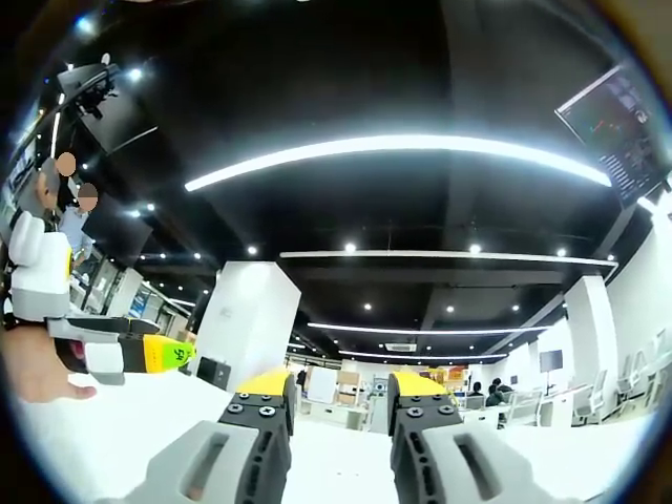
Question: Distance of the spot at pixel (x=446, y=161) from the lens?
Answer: 1.99 meters

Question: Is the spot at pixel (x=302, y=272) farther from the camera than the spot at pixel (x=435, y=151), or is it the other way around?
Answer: The spot at pixel (x=302, y=272)

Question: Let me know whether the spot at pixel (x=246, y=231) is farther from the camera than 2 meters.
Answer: Yes

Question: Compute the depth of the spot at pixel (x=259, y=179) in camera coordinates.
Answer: 2.63 meters

